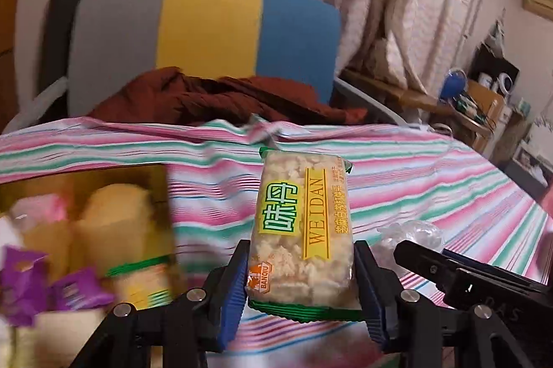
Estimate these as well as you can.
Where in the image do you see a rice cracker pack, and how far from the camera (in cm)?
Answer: (304, 233), 11 centimeters
